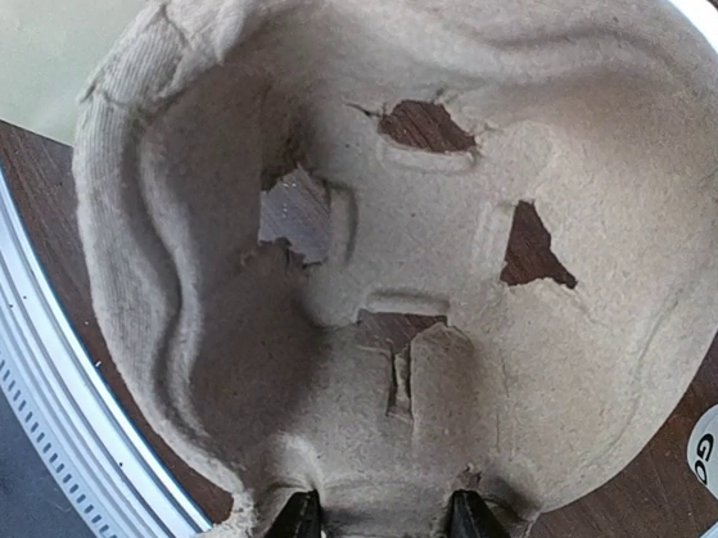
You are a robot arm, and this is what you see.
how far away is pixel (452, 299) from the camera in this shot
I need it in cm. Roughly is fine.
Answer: Approximately 10 centimetres.
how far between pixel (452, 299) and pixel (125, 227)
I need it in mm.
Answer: They're about 75 millimetres apart.
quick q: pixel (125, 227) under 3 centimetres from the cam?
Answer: No.
